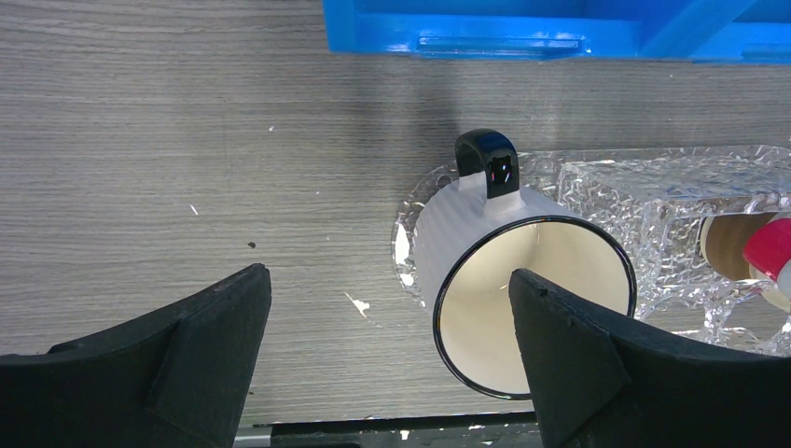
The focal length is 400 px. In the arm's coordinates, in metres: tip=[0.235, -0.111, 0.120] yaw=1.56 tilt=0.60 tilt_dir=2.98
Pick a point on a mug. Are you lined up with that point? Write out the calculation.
Mug: at (492, 229)
Where the gripper would land if lowered straight down: (374, 207)
Offset right in the image ≈ 0.042 m
Offset up in the image ≈ 0.014 m, after correcting for the viewing angle (in raw pixels, the point is below the landing spot)
Image right, in the arm's axes = (cos(yaw), sin(yaw)) = (cos(1.56), sin(1.56)) = (0.011, 1.000)
Image up, in the arm's axes = (-sin(yaw), cos(yaw)) = (-1.000, 0.011)
Move = offset right × image right + offset up × image up = 0.042 × (0.011, 1.000) + 0.014 × (-1.000, 0.011) = (-0.014, 0.042) m
New position = tip + move = (0.235, -0.111) + (-0.014, 0.042) = (0.221, -0.069) m
Length of the move = √((-0.014)² + 0.042²) = 0.044 m
Lined up (within 0.02 m)? 0.044 ≥ 0.02, so no
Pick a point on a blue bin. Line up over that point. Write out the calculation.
Blue bin: at (699, 30)
Where the gripper would land if lowered straight down: (374, 207)
Offset right in the image ≈ 0.134 m
Offset up in the image ≈ 0.091 m
Image right, in the arm's axes = (cos(yaw), sin(yaw)) = (cos(1.56), sin(1.56)) = (0.011, 1.000)
Image up, in the arm's axes = (-sin(yaw), cos(yaw)) = (-1.000, 0.011)
Move = offset right × image right + offset up × image up = 0.134 × (0.011, 1.000) + 0.091 × (-1.000, 0.011) = (-0.090, 0.135) m
New position = tip + move = (0.235, -0.111) + (-0.090, 0.135) = (0.145, 0.024) m
Length of the move = √((-0.090)² + 0.135²) = 0.162 m
Lined up before the move (within 0.02 m)? 0.162 ≥ 0.02, so no
